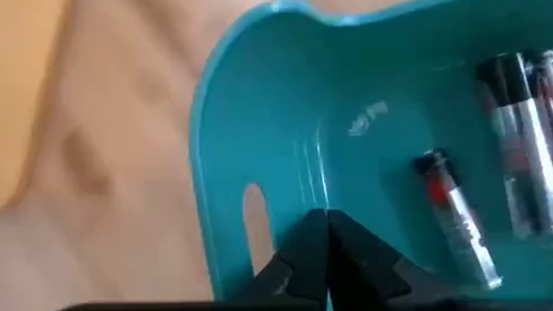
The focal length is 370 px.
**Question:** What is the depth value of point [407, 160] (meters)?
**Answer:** 0.114 m

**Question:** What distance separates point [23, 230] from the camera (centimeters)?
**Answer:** 17.9 cm

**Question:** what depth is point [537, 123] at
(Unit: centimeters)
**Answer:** 9.8 cm

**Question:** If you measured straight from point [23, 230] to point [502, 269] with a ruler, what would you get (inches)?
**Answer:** 8.0 in

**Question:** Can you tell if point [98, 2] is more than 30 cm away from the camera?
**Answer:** no

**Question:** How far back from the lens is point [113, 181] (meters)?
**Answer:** 0.159 m

